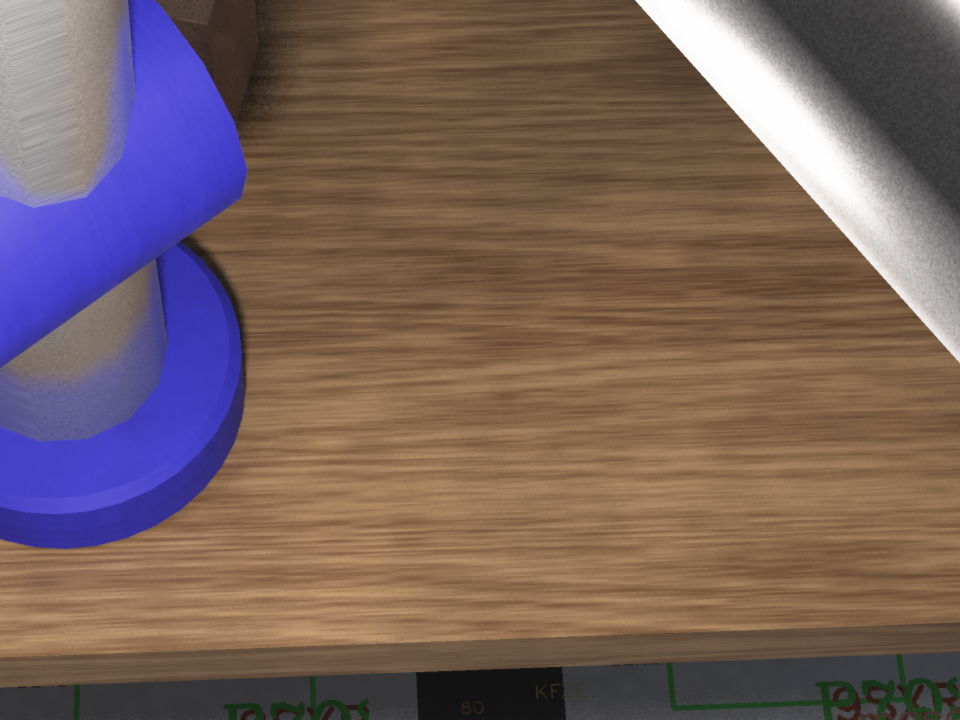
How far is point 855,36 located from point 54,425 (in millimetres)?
605

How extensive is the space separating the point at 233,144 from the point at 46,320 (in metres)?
0.080

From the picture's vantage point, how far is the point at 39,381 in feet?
2.851

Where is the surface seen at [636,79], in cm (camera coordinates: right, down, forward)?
(6.3, -11.2, 103.5)

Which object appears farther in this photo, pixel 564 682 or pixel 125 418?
pixel 564 682

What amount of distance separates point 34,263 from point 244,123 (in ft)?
0.819

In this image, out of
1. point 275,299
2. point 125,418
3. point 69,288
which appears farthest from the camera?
point 275,299

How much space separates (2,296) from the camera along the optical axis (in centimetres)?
77.9

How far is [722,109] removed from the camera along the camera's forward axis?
1029 mm

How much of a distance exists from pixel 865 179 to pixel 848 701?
127.3 cm

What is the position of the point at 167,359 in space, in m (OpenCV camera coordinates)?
(-0.111, 0.000, 0.923)

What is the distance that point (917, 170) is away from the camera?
32.7cm

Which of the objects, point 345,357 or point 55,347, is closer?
point 55,347

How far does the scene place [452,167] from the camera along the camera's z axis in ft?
3.316

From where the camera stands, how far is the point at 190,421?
910 millimetres

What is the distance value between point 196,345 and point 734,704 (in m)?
0.727

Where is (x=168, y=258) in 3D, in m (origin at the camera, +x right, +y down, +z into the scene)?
(-0.113, -0.037, 0.944)

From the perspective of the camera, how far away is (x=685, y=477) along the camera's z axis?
945 millimetres

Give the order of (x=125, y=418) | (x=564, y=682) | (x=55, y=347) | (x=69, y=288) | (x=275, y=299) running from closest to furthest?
(x=69, y=288) < (x=55, y=347) < (x=125, y=418) < (x=275, y=299) < (x=564, y=682)

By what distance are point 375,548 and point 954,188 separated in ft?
2.023

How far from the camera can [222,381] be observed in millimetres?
919

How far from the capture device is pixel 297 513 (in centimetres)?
93.2
